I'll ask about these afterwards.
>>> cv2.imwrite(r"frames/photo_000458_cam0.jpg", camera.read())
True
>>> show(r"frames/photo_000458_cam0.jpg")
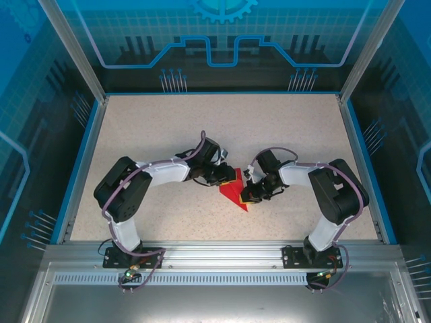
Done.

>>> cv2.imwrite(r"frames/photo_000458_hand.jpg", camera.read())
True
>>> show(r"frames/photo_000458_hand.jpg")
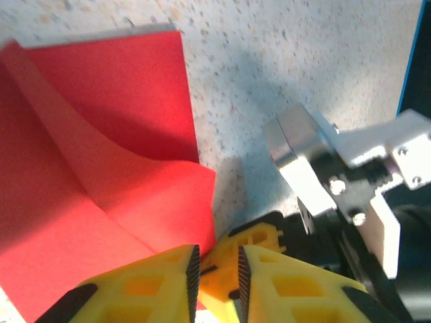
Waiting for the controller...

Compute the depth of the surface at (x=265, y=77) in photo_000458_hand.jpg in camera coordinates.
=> 170 mm
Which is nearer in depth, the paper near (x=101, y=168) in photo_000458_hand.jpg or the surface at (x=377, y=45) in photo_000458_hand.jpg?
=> the paper near (x=101, y=168) in photo_000458_hand.jpg
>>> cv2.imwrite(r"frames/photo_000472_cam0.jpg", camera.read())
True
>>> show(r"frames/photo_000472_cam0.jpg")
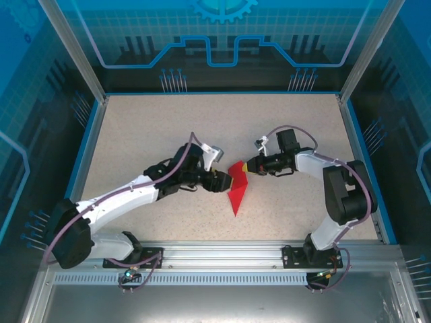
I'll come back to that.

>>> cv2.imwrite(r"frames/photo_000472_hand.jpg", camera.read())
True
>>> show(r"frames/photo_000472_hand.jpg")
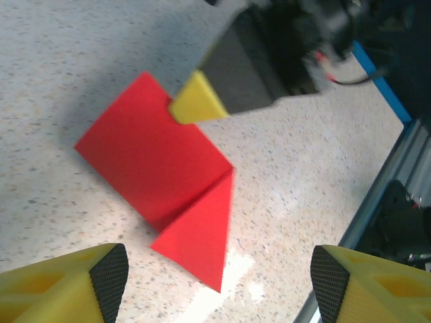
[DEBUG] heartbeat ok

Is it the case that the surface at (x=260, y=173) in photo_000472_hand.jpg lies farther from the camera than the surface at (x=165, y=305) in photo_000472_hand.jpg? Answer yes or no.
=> yes
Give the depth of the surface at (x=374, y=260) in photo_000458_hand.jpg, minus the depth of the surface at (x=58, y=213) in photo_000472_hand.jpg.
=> -90 mm
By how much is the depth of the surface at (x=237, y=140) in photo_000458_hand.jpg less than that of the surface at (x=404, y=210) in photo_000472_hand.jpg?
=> 202 mm
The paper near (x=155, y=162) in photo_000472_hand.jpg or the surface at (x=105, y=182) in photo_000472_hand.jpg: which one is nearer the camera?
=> the paper near (x=155, y=162) in photo_000472_hand.jpg
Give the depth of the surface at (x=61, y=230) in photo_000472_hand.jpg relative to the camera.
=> 209 mm
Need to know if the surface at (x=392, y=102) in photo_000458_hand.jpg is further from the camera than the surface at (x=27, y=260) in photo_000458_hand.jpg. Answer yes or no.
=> yes
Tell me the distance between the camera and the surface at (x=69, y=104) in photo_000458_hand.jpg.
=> 93 mm
